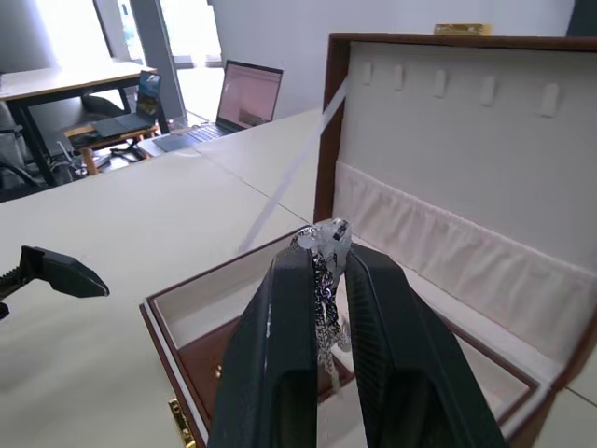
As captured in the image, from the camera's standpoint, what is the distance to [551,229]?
0.203 m

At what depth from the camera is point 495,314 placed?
0.240 m

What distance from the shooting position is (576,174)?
0.187 metres

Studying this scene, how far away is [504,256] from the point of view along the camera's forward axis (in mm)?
228

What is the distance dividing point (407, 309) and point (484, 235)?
0.639ft

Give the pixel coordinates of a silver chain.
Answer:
(325,280)

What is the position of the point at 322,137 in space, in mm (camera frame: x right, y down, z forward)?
(20, -73, 312)

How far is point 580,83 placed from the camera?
6.92 inches

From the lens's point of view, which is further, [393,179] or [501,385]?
[393,179]

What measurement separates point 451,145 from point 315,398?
22.1 centimetres

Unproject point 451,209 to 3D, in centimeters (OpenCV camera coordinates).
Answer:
(10.7, -0.9, 25.2)

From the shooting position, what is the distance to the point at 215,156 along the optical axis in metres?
0.687

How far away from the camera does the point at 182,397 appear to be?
200mm

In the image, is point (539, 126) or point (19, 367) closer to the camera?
point (539, 126)

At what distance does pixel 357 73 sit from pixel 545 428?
0.920 feet

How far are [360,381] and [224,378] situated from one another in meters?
0.032

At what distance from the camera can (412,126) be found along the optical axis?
0.863 ft

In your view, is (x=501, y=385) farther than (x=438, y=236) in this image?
No
